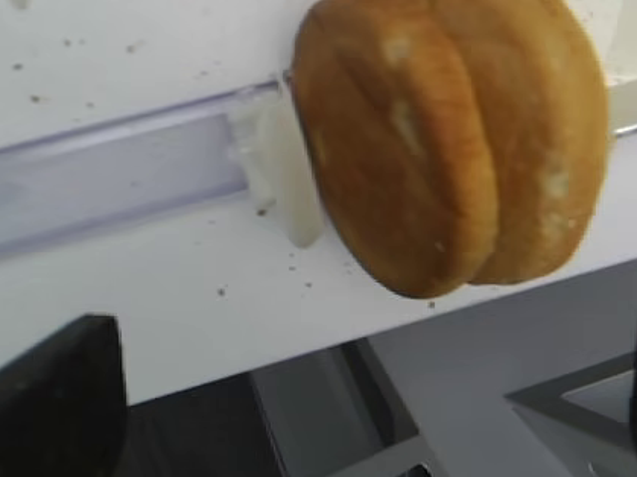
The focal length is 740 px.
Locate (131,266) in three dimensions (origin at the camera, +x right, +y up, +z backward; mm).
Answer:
(-61, -9, -254)

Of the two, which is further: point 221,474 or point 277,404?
point 221,474

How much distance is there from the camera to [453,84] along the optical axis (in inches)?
6.43

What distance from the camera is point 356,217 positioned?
0.713ft

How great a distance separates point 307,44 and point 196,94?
0.049m

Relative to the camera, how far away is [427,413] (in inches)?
20.46

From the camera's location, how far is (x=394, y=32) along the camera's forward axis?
167 mm

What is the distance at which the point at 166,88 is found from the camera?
235mm

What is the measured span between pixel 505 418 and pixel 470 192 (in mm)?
371

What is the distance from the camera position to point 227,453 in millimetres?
1130

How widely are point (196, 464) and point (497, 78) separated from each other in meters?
1.058

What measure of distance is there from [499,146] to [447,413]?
37.9 centimetres

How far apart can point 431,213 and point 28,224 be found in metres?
0.136

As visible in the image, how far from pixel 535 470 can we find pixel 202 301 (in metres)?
0.297

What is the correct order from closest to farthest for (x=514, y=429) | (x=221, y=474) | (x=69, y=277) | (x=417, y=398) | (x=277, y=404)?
(x=69, y=277) → (x=514, y=429) → (x=417, y=398) → (x=277, y=404) → (x=221, y=474)

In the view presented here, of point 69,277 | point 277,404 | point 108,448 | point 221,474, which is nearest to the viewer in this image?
point 108,448

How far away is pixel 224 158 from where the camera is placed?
0.244m

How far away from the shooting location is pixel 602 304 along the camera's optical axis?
555mm

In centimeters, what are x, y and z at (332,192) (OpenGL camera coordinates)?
(0.4, 1.4, -22.7)

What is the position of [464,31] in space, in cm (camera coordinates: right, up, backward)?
(3.3, 4.7, -16.5)

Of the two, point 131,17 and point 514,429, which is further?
point 514,429

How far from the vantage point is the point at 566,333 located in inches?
21.38

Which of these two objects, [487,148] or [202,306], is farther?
[202,306]
